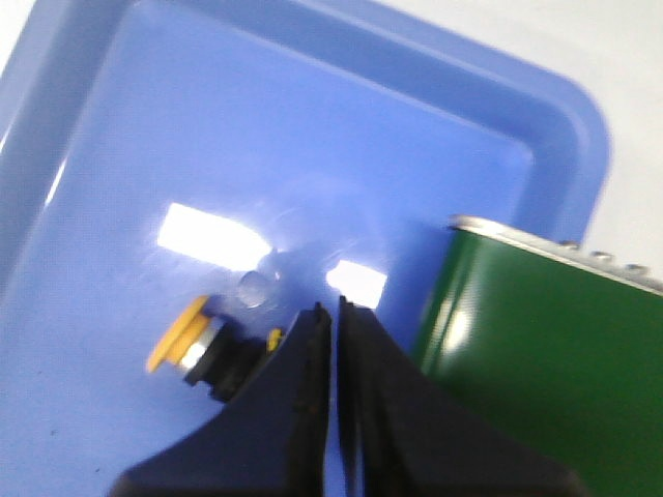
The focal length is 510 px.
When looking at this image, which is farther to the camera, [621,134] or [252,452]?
[621,134]

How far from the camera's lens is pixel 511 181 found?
24.8 cm

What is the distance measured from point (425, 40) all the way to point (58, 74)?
161mm

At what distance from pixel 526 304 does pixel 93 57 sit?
0.709 feet

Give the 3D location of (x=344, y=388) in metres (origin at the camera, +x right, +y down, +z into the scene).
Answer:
(0.003, 0.034, 0.107)

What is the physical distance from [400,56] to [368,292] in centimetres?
11.0

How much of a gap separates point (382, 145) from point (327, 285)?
0.241 feet

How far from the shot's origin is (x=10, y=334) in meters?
0.23

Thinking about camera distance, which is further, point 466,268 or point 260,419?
point 466,268

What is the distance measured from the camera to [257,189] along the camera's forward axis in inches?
9.71

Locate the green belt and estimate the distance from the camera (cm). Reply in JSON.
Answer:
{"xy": [539, 353], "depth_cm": 18.4}

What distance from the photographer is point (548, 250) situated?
18.4cm

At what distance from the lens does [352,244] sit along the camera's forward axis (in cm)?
24.6

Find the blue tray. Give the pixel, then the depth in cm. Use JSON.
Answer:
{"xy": [125, 155], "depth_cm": 24.3}

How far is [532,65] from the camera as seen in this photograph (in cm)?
22.6

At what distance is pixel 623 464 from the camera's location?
18.4cm

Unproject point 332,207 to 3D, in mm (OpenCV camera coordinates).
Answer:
(0, -9, 247)

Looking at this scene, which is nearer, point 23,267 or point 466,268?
point 466,268

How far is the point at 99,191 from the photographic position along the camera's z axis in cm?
24.1
